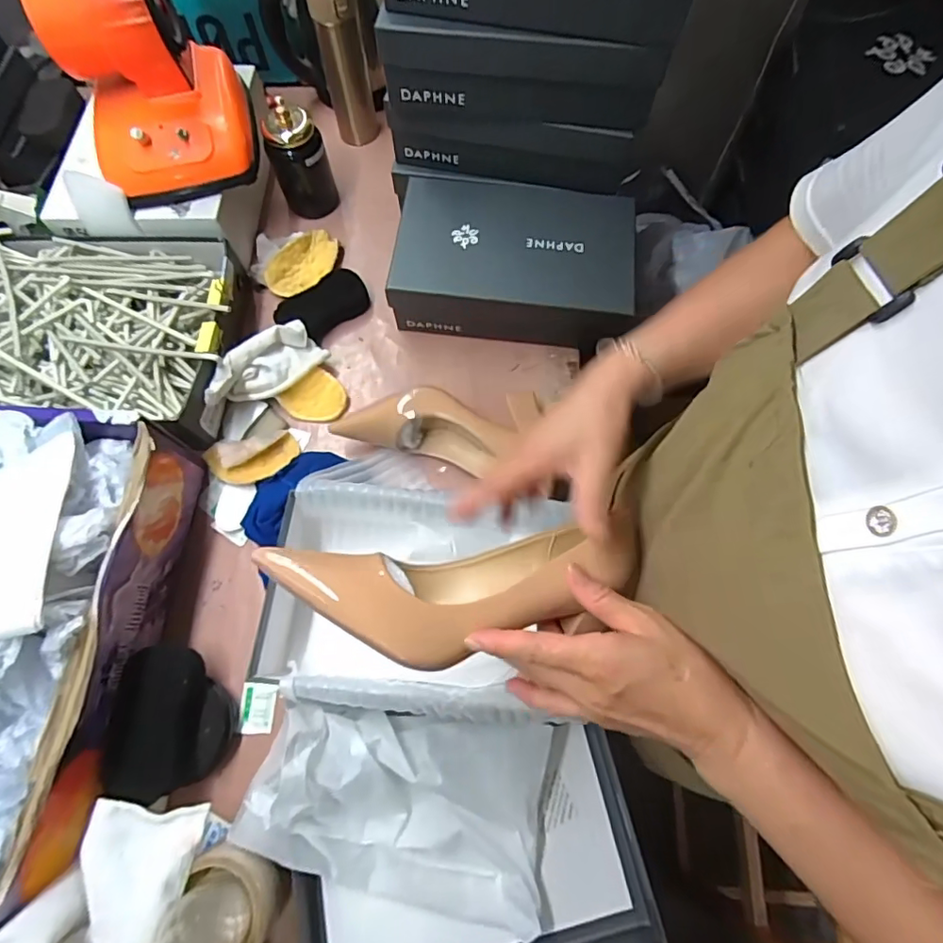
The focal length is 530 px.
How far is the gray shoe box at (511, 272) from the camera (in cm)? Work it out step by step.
Edge pixels: (392, 252), (634, 279)
Physical size ≈ 32.5 cm
Size in pixels = √((634 − 392)² + (279 − 252)²) = 244 px
Distance from the camera = focal length × physical size ÷ size in pixels = 530 × 32.5 ÷ 244 = 70.6 cm
